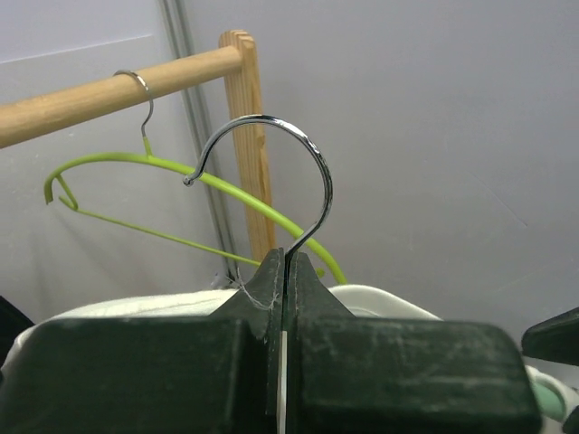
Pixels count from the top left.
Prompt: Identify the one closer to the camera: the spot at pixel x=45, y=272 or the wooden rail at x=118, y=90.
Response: wooden rail at x=118, y=90

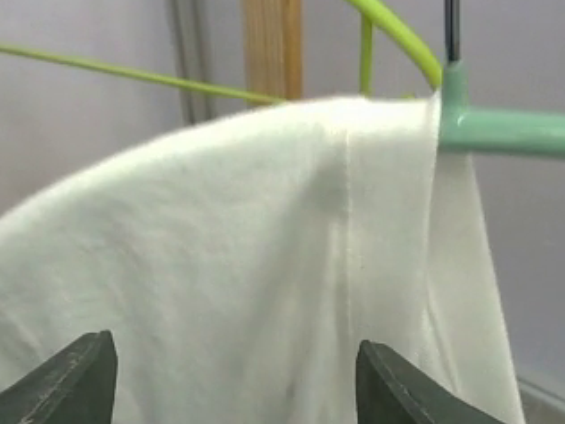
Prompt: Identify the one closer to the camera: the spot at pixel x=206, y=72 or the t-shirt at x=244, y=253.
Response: t-shirt at x=244, y=253

